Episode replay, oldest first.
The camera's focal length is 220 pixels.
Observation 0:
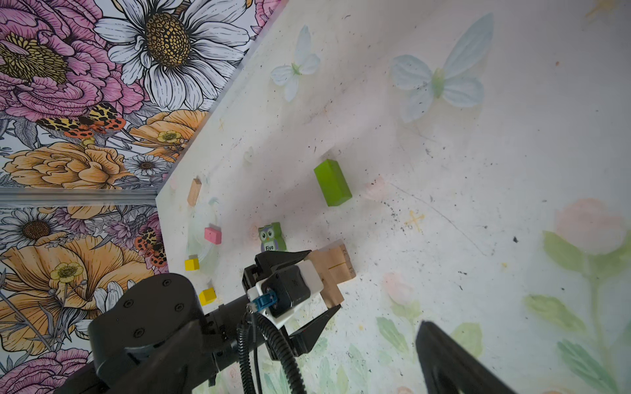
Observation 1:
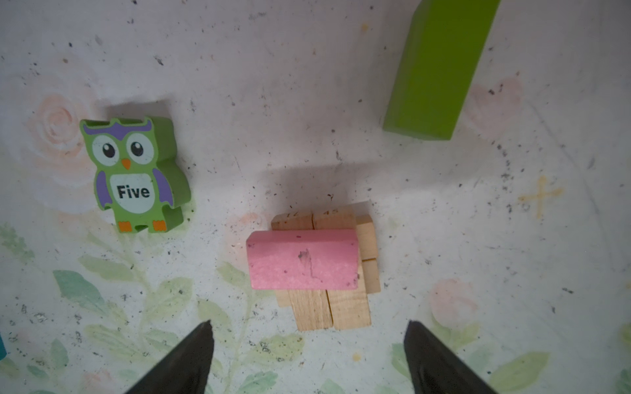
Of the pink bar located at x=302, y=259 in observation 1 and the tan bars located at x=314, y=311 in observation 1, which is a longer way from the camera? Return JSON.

{"answer": "tan bars"}

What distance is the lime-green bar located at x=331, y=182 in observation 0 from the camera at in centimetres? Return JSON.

{"answer_cm": 32.1}

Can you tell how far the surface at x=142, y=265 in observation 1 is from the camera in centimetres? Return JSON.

{"answer_cm": 17.9}

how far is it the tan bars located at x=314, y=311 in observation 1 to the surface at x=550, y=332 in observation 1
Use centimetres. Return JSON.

{"answer_cm": 18.5}

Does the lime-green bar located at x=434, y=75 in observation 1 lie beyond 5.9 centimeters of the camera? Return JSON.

{"answer": true}

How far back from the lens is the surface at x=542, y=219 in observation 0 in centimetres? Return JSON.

{"answer_cm": 21.2}

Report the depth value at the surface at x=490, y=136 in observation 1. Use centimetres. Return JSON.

{"answer_cm": 13.7}

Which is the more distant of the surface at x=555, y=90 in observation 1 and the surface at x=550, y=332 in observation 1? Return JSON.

{"answer": "surface at x=550, y=332 in observation 1"}

